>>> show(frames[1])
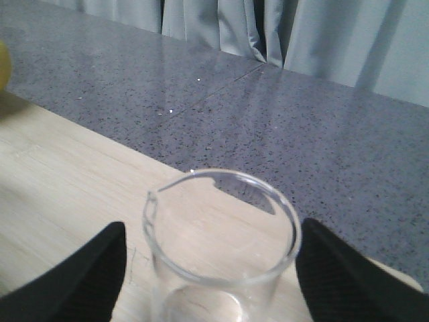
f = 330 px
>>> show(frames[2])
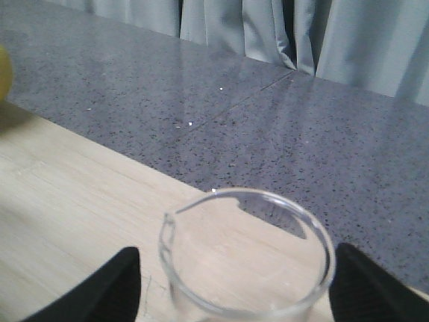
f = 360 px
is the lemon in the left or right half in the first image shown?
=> left
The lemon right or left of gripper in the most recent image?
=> left
